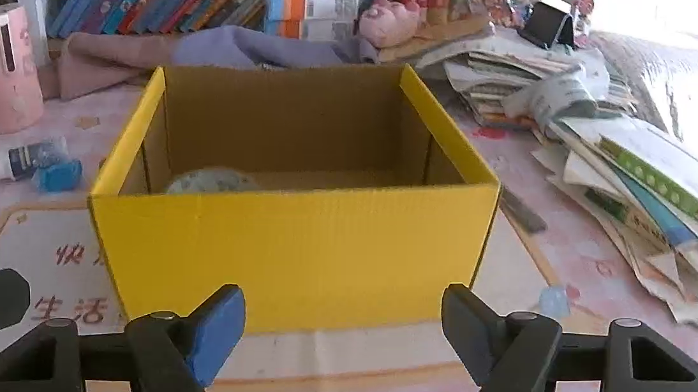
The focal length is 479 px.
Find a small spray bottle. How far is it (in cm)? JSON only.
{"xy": [16, 160], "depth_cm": 42.4}
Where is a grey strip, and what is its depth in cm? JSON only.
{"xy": [521, 208], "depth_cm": 45.6}
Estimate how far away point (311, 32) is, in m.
0.74
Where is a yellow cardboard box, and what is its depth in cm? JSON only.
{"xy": [292, 246], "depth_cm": 27.7}
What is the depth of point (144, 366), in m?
0.07
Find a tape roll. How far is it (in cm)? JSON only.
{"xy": [209, 179], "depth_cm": 41.0}
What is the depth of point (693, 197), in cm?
36.8
